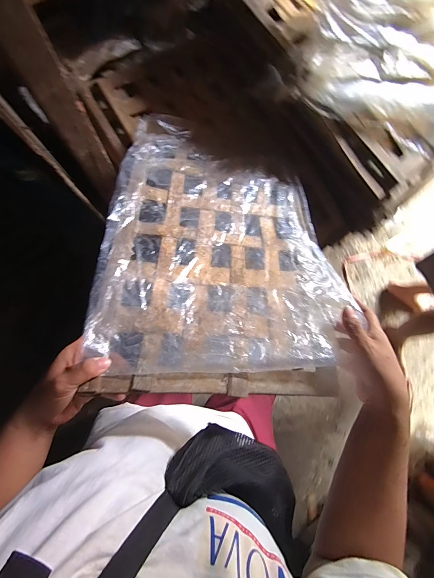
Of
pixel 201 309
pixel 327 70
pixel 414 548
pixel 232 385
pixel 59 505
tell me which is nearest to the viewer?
pixel 59 505

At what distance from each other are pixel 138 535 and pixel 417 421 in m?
1.529

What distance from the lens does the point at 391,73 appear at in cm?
54.2

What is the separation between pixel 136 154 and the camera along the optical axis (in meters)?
0.548

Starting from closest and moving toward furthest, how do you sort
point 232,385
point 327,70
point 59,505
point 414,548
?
point 59,505 < point 232,385 < point 327,70 < point 414,548

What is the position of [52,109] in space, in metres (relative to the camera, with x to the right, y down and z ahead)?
(-0.229, -0.251, 0.403)

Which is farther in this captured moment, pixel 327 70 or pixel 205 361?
pixel 327 70

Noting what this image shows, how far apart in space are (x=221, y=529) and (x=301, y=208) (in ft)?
1.639

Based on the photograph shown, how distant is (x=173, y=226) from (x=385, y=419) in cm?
40.5

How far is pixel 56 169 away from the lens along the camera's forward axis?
1.577 ft

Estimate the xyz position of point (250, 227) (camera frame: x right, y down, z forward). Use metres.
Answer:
(0.058, -0.108, 0.509)

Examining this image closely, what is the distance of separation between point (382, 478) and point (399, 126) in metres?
0.609

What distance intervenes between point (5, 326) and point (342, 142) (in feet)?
2.569

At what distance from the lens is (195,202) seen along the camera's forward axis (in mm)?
532

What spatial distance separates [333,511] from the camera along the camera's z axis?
0.352m

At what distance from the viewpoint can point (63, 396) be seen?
0.324 m

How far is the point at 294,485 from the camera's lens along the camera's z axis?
4.141 feet

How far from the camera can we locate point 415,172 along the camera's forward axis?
0.575m

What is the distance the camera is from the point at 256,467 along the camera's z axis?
319 millimetres

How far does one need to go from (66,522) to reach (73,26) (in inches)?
34.40

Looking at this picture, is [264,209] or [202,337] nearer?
[202,337]

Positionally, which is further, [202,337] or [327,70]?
[327,70]

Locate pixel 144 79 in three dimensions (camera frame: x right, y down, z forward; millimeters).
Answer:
(-160, -462, 634)
